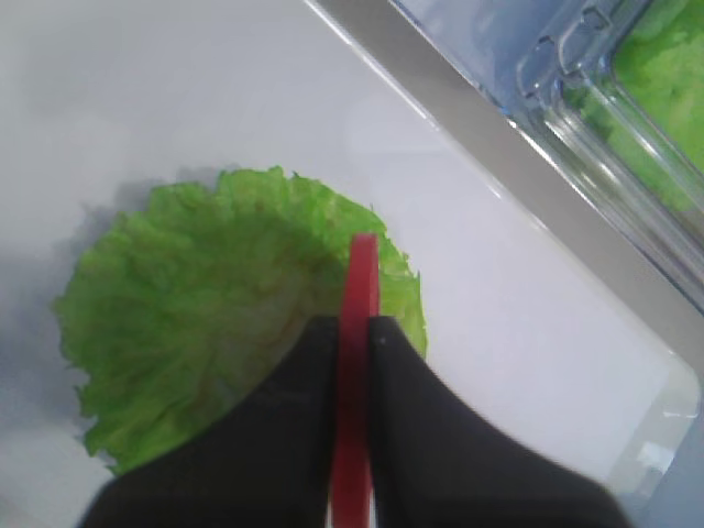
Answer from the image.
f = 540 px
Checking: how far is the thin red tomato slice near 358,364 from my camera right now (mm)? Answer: About 110 millimetres.
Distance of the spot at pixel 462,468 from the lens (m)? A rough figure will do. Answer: About 0.06 metres.
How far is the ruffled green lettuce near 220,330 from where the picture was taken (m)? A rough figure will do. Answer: About 0.18 metres.
